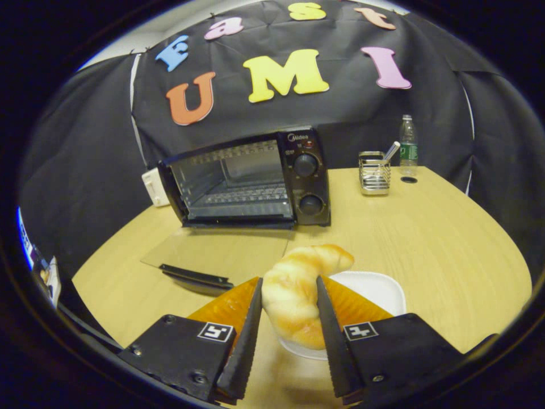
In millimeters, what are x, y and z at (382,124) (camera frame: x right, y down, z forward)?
(448, -387, 579)

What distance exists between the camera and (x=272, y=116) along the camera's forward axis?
2.317ft

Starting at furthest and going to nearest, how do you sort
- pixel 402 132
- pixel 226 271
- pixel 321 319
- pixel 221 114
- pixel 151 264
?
pixel 221 114 > pixel 402 132 > pixel 151 264 > pixel 226 271 > pixel 321 319

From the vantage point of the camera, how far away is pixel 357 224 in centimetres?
32.5

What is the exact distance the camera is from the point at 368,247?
0.849ft

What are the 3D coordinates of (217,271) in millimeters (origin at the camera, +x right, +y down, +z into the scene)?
(-95, 126, 277)

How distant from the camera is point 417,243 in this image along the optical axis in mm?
226

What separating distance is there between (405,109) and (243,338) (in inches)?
35.20

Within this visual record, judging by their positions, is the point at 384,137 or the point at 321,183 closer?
the point at 321,183

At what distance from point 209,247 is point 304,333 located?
0.972 feet

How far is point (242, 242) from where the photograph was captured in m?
0.34

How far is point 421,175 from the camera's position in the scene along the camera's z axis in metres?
0.45

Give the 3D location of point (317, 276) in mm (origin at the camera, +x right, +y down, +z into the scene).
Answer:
(37, 69, 138)

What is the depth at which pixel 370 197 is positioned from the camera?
0.41 m

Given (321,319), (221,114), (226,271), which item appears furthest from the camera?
(221,114)

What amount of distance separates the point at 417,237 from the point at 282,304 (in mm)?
282

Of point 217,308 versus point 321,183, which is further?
point 321,183

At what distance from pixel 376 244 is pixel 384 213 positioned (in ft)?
0.37

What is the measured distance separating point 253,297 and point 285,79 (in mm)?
860

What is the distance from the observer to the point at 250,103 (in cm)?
69.7

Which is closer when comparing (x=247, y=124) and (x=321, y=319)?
(x=321, y=319)

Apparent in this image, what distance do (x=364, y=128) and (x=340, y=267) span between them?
2.310ft

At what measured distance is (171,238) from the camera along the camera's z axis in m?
0.41
